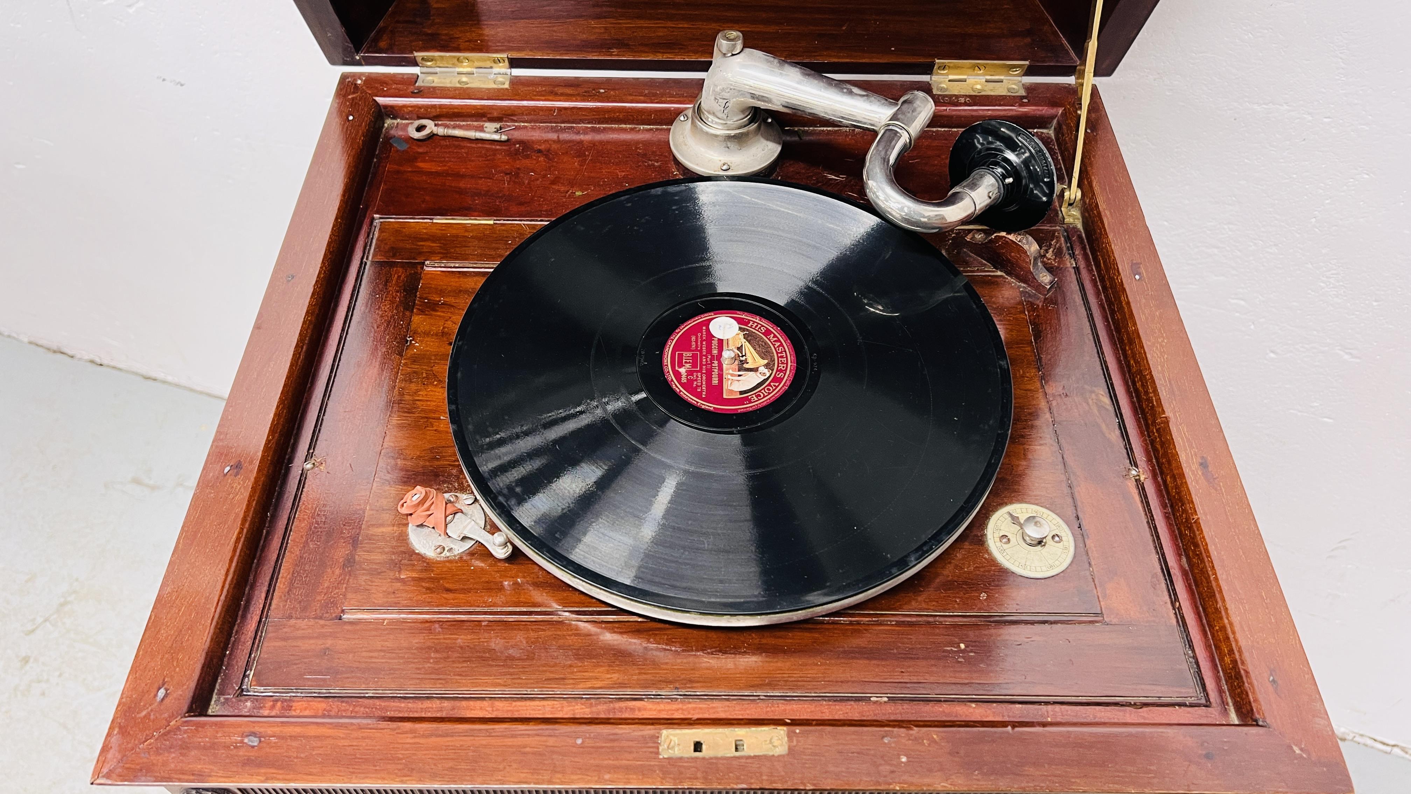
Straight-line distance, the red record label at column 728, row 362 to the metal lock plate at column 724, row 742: 0.210 meters.
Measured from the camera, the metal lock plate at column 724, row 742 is 0.629 meters away.
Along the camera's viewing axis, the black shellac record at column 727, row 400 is 0.720 meters out.
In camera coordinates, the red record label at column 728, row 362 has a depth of 0.732 meters.
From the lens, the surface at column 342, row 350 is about 0.767 meters away.
